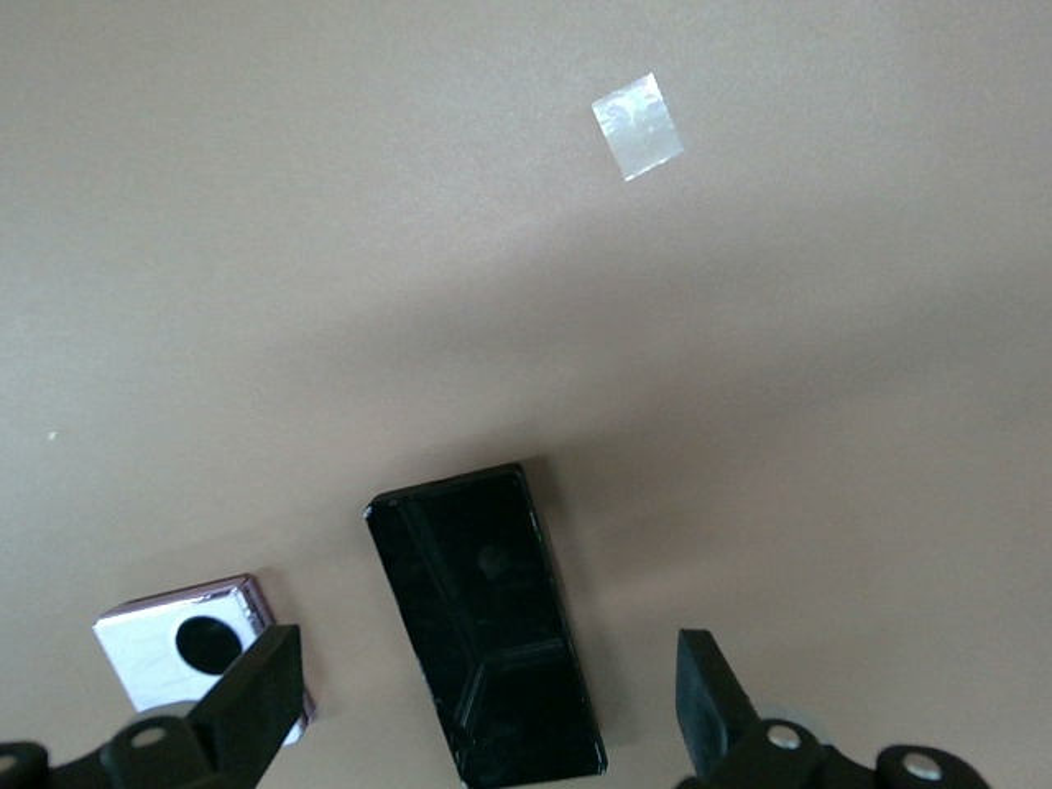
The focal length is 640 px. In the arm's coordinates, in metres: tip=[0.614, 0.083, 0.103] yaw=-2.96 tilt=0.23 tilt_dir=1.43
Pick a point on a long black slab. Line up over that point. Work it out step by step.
Long black slab: pixel (480, 643)
Where the gripper would land: (523, 478)
Offset right in the image ≈ -0.021 m
Offset up in the image ≈ -0.080 m
Image right, in the arm's axes = (cos(yaw), sin(yaw)) = (cos(-2.96), sin(-2.96)) = (-0.984, -0.181)
Image up, in the arm's axes = (-sin(yaw), cos(yaw)) = (0.181, -0.984)
Move = offset right · image right + offset up · image up = -0.021 · (-0.984, -0.181) + (-0.080) · (0.181, -0.984) = (0.006, 0.083) m
Target = tip + move = (0.614, 0.083) + (0.006, 0.083) = (0.620, 0.166) m
Distance to move = √(0.006² + 0.083²) = 0.083 m
Lined up to begin with (within 0.02 m)? 0.083 ≥ 0.02, so no
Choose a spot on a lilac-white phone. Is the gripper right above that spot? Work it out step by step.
Lilac-white phone: pixel (183, 650)
Where the gripper would land: (523, 478)
Offset right in the image ≈ -0.158 m
Offset up in the image ≈ -0.084 m
Image right, in the arm's axes = (cos(yaw), sin(yaw)) = (cos(-2.96), sin(-2.96)) = (-0.984, -0.181)
Image up, in the arm's axes = (-sin(yaw), cos(yaw)) = (0.181, -0.984)
Move = offset right · image right + offset up · image up = -0.158 · (-0.984, -0.181) + (-0.084) · (0.181, -0.984) = (0.140, 0.111) m
Target = tip + move = (0.614, 0.083) + (0.140, 0.111) = (0.754, 0.194) m
Distance to move = √(0.140² + 0.111²) = 0.179 m
Lined up (within 0.02 m)? 0.179 ≥ 0.02, so no
